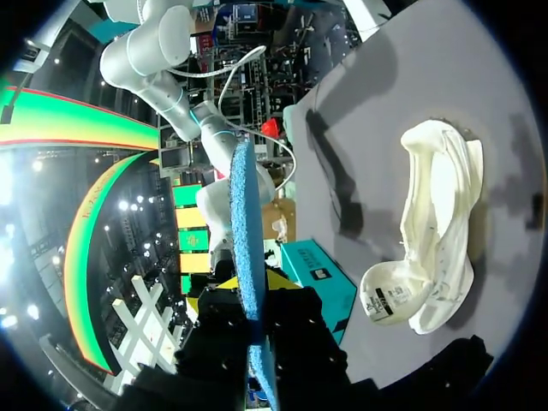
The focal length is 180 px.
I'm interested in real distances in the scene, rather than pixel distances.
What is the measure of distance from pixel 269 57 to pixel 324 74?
1.036m

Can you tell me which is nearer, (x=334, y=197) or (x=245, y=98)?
(x=334, y=197)

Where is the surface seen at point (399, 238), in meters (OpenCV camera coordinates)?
(0.247, 0.063, 0.271)

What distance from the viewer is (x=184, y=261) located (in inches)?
281.02

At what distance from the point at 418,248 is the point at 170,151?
2.501m

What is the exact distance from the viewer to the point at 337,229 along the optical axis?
0.528 meters

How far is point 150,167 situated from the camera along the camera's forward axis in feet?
18.518

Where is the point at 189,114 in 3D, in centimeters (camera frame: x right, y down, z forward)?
(-25.2, -29.2, 49.4)

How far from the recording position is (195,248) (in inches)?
283.48

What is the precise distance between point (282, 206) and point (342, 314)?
10.225ft

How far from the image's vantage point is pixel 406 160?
0.238 meters

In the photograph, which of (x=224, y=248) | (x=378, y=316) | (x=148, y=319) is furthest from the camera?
(x=148, y=319)

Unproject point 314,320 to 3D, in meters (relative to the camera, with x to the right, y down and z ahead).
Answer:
(0.021, 0.051, 0.067)

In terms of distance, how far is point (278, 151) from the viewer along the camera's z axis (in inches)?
89.86

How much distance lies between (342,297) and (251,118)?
2.304m

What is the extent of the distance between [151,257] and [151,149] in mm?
3937

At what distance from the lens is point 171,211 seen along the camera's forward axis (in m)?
6.706

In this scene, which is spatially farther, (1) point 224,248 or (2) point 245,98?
(2) point 245,98

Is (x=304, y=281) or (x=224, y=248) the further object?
(x=304, y=281)

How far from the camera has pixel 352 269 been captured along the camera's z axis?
1.460 feet

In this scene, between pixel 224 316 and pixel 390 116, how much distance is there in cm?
37.4

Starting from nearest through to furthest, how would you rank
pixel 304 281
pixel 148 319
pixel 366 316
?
pixel 366 316 < pixel 304 281 < pixel 148 319

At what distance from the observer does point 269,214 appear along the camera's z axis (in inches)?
126.96
